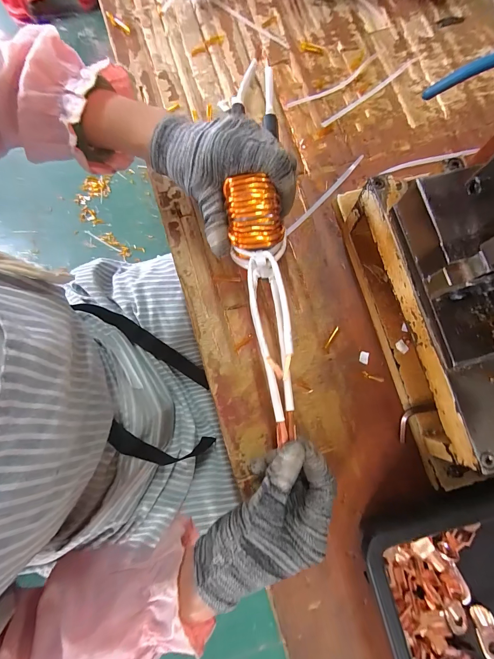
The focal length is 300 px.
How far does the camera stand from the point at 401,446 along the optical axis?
291 millimetres

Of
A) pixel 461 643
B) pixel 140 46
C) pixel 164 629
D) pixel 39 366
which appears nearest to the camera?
pixel 39 366

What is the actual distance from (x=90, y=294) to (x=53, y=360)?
0.247m

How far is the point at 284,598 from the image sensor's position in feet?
0.884

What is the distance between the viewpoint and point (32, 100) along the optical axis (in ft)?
0.813

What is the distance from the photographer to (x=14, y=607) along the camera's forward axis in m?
0.257

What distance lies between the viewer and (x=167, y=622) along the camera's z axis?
0.224 m

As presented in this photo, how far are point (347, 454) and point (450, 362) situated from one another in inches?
5.21

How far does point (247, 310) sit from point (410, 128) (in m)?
0.298

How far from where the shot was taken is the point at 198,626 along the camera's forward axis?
235mm

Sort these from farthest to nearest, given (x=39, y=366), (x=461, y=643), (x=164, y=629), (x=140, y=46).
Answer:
(x=140, y=46) > (x=461, y=643) > (x=164, y=629) > (x=39, y=366)

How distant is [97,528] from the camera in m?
0.382

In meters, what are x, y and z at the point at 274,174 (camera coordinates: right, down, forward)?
(0.021, -0.121, 0.233)

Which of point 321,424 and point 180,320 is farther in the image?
point 180,320

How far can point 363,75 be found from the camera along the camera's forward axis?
0.365 m

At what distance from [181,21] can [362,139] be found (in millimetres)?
287

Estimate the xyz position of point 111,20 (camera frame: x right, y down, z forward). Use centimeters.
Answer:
(-17.2, -39.2, 37.9)

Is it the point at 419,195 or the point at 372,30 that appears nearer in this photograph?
the point at 419,195

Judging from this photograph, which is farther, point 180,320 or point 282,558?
point 180,320

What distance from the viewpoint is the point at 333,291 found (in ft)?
1.057

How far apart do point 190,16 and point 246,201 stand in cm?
34.8

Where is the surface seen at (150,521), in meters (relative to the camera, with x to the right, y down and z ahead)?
(-0.130, 0.259, 0.414)

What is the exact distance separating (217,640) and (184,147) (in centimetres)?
116.4
